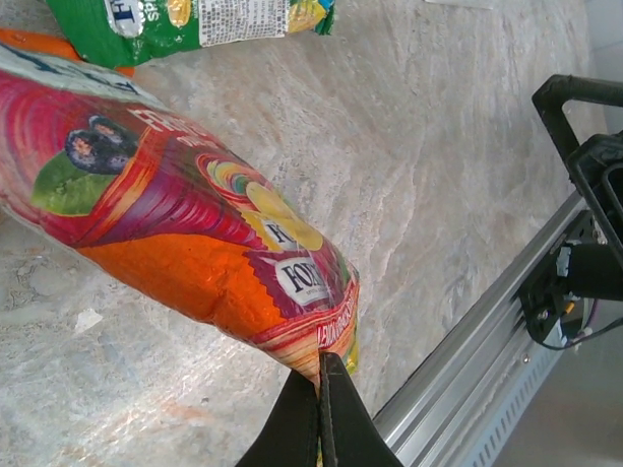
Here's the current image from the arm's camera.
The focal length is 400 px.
Any idea how far the packet at (183, 225) is from the point at (19, 280) (millimetres)?
Close to 128 millimetres.
the depth at the aluminium rail at (466, 357) (millimetres)?
353 millimetres, roughly.
What's the range from the camera to the packet at (183, 225) (millimetres)?
Maybe 79 millimetres.
Range to the point at (313, 220) (millimetres)?
The point at (313, 220) sits about 253 millimetres away.
From the aluminium rail at (466, 357), how far is the point at (313, 220) (millimetres)?
Estimated: 209 millimetres.
What is the range offset of the point at (418, 16) behind the point at (19, 280) (millimetres)?
That's about 156 millimetres.
Straight-line distance, the point at (519, 305) to the point at (534, 183) (millimetres)?
That's roughly 135 millimetres.
the depth at the point at (519, 305) (millimetres)?
Its depth is about 411 millimetres.
